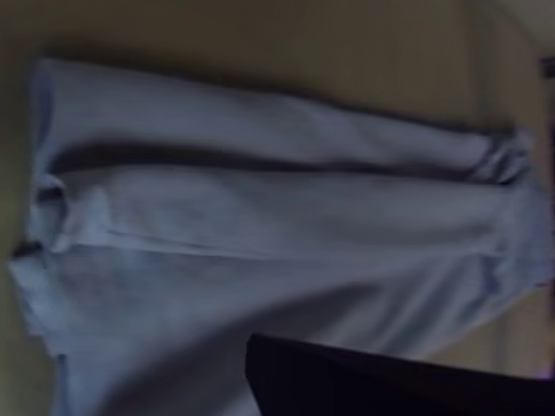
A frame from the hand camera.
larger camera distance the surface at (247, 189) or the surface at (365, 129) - The surface at (365, 129)
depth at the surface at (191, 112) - 24 centimeters
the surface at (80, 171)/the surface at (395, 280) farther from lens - The surface at (395, 280)
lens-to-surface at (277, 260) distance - 27 centimeters
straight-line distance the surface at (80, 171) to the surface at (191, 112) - 7 centimeters
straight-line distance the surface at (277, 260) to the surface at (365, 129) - 13 centimeters
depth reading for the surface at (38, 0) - 19 centimeters
